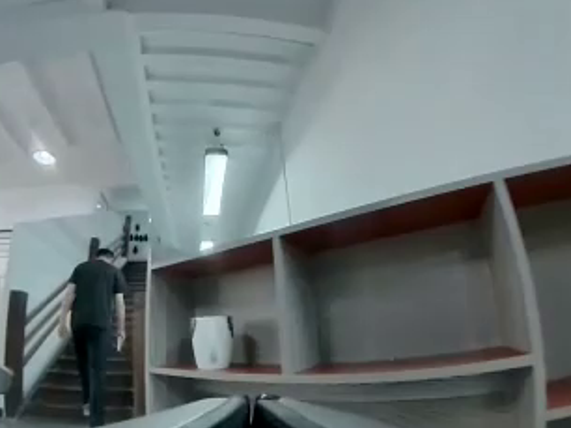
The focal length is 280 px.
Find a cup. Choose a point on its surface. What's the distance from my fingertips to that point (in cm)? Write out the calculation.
Where the fingertips would meet: pixel (240, 383), depth ≈ 10.7 cm
Cup: pixel (209, 342), depth ≈ 47.3 cm
Forward = object depth - fingertip depth = 47.3 - 10.7 = 36.6 cm
Right of the fingertips ≈ -7.6 cm
Down from the fingertips ≈ 10.6 cm
Distance = sqrt(forward^2 + right^2 + down^2) = sqrt(36.6^2 + (-7.6)^2 + 10.6^2) = 38.9 cm
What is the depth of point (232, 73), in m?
1.888
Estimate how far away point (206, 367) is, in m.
0.480
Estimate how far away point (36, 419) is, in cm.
213.0
